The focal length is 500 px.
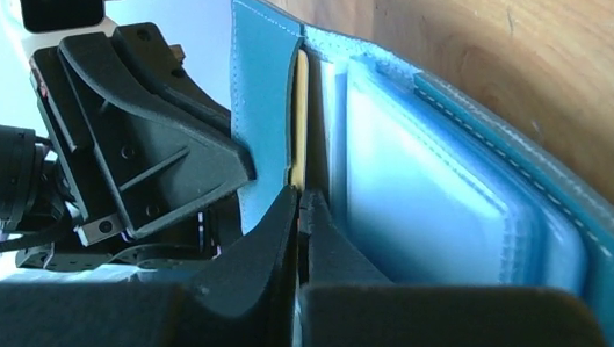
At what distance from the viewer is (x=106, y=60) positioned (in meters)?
0.233

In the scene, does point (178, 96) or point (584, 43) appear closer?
point (584, 43)

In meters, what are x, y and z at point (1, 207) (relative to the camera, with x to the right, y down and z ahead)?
(-0.170, 0.018, 0.285)

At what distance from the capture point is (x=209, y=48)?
659mm

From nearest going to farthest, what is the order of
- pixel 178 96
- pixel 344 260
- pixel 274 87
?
1. pixel 344 260
2. pixel 274 87
3. pixel 178 96

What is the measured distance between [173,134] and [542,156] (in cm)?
16.8

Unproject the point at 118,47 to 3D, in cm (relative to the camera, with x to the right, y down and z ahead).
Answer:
(-9.3, -6.3, 24.7)

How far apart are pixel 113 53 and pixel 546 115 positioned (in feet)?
0.690

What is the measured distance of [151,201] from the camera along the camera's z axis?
236 millimetres

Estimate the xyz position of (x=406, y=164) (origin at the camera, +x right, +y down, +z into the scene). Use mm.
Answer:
(19, -2, 93)

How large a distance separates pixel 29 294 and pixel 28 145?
0.292m

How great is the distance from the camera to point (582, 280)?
0.205 ft

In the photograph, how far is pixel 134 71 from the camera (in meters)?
0.240

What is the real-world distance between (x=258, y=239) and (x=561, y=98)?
6.1cm

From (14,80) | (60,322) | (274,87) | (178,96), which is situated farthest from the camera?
(14,80)

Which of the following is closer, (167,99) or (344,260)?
(344,260)

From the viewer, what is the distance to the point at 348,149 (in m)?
0.118

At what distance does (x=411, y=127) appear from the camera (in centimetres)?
9.0

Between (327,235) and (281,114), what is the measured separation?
0.186 feet

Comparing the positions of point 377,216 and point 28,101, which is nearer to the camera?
point 377,216

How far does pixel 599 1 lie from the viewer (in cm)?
6.7

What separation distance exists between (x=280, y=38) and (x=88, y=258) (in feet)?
0.929

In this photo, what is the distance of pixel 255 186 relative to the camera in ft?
0.613
